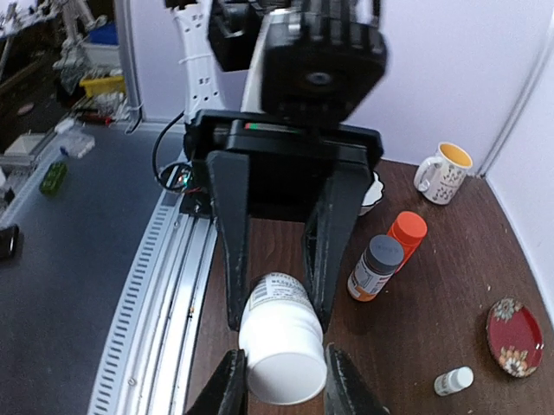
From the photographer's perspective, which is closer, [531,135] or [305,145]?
[305,145]

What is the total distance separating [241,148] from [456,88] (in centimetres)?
70.8

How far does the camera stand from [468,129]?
68.6cm

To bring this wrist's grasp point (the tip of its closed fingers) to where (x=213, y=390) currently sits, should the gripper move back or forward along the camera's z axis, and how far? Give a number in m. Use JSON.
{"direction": "back", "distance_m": 0.026}

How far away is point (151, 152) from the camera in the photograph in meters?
0.617

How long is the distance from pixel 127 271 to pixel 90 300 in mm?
79

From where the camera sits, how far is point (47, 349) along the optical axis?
298 millimetres

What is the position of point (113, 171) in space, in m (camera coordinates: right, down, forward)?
(-0.362, -0.073, 0.563)

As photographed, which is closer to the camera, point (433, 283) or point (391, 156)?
point (433, 283)

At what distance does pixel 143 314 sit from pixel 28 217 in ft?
1.157

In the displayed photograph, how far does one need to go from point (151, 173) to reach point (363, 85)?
0.575 m

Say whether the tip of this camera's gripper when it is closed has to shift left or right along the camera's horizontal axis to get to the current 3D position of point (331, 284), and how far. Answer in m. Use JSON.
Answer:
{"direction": "right", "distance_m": 0.020}

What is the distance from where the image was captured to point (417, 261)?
0.497 meters

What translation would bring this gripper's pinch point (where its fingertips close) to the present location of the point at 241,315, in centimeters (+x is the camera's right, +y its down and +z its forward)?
(-1.9, -0.8, 2.7)

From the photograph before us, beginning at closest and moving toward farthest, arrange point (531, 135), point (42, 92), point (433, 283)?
1. point (433, 283)
2. point (531, 135)
3. point (42, 92)

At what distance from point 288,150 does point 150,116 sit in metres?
0.697

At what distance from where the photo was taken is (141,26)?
526 mm

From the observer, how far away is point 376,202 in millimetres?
533

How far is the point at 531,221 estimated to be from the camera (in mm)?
553

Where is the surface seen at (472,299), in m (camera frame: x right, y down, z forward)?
(0.353, 0.175, 0.446)

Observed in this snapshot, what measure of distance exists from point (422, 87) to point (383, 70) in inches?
26.53

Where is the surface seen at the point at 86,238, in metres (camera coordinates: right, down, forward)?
(-0.348, 0.058, 0.442)

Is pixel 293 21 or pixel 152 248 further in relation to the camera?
pixel 152 248

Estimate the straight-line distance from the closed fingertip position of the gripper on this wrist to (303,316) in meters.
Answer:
0.018

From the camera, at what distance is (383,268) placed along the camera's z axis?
361 millimetres

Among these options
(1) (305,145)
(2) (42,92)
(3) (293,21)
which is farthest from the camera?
(2) (42,92)

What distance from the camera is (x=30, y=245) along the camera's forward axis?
16.10 inches
